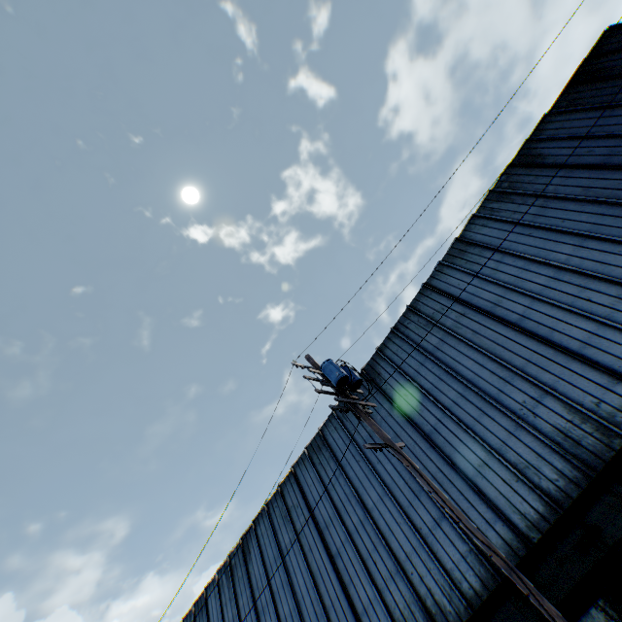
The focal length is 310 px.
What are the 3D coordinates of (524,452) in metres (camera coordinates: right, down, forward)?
(7.29, 4.83, 10.62)

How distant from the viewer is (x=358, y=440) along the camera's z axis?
15.8m

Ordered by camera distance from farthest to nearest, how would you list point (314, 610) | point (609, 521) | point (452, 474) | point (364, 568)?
point (314, 610)
point (364, 568)
point (452, 474)
point (609, 521)

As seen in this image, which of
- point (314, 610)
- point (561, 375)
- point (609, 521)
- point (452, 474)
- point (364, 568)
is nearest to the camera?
point (609, 521)

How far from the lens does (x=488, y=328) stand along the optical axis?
13211 mm

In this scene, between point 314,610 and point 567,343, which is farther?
point 314,610

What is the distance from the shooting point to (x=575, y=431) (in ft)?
32.4

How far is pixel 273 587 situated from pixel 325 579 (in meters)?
3.77

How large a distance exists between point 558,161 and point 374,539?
1837 cm

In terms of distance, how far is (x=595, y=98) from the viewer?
1380 cm

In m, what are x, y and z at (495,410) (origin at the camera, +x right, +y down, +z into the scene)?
(6.98, 3.77, 11.78)

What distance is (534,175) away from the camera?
14.5 meters

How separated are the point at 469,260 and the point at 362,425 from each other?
9753 mm

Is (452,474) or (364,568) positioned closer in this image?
(452,474)

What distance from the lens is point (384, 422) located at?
15.1 m

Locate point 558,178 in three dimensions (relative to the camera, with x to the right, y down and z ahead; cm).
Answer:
(1081, -580, 1359)

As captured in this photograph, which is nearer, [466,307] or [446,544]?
[446,544]

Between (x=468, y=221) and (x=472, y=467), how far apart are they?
1242cm

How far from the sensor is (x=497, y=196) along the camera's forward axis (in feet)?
50.9

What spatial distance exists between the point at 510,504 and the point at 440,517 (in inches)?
102

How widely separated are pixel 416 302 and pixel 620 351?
8073 mm

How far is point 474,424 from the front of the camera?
12.1 metres

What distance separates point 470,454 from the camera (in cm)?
1179
